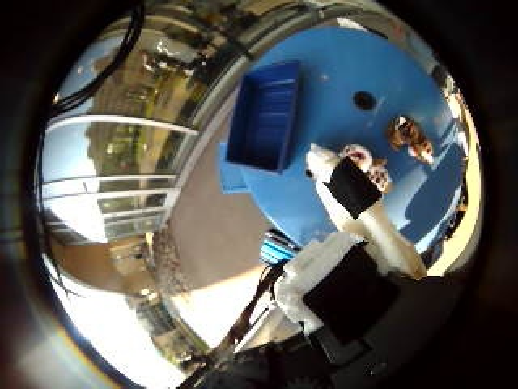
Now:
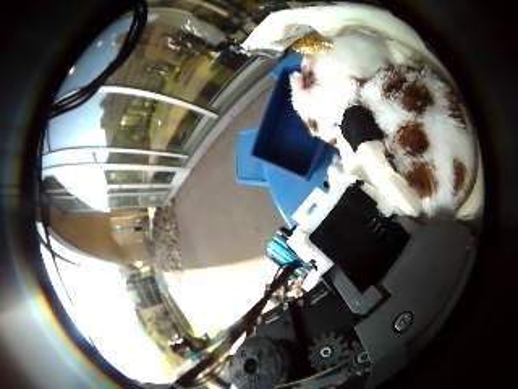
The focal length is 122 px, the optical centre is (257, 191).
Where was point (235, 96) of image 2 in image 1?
[212, 110]
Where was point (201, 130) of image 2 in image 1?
[185, 148]
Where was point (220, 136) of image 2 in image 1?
[205, 152]
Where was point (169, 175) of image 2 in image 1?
[161, 198]
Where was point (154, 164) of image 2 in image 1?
[145, 188]
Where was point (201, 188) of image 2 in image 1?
[193, 206]
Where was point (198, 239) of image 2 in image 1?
[198, 257]
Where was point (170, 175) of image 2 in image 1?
[162, 198]
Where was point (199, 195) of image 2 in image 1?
[193, 213]
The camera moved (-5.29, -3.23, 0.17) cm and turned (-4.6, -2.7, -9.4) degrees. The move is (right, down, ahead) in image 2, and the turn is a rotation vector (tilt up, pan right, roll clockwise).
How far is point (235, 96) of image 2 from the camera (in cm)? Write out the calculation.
Match in image 1: (212, 110)
Lens distortion: too large to triangulate
Depth by eye ≈ 132.2 cm
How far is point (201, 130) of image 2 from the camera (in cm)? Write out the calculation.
Match in image 1: (185, 148)
Lens distortion: too large to triangulate
Depth by eye ≈ 179.5 cm
